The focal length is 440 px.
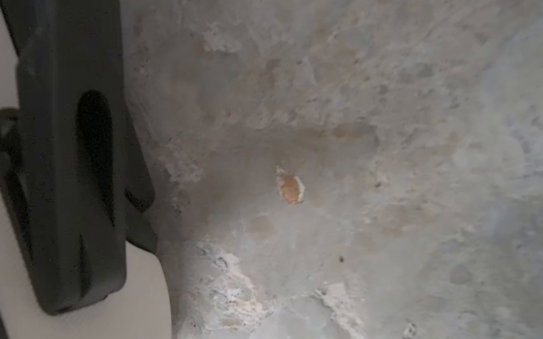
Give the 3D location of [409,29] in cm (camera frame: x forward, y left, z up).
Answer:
(13.6, -3.5, 3.3)

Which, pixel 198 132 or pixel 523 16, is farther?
pixel 198 132

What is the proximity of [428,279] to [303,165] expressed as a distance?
49 millimetres

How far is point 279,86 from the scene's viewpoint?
0.15 meters

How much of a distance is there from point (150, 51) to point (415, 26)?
8.9 cm

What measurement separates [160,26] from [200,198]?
60mm

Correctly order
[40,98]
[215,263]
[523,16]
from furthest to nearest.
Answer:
[215,263] → [523,16] → [40,98]

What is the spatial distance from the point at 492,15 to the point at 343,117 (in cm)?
4.0

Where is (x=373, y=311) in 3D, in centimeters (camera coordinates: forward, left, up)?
(13.5, -3.0, -4.1)

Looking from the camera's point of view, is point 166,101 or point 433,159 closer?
point 433,159

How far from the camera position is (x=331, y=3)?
14.5 centimetres

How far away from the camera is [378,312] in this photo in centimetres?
13.5

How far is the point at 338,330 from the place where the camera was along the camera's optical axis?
139 mm

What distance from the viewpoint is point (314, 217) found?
144mm

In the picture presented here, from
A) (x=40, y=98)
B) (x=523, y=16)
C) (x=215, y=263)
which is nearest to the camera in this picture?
(x=40, y=98)

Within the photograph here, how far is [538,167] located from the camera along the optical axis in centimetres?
12.4

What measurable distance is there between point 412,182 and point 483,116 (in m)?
0.02

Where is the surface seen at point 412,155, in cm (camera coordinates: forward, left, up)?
(13.4, -3.8, 0.2)

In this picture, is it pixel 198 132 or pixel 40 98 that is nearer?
pixel 40 98

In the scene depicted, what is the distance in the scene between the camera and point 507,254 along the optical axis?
124 millimetres

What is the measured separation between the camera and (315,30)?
14.6 centimetres

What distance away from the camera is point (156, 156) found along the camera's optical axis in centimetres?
16.8

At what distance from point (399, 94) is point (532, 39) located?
1.16 inches
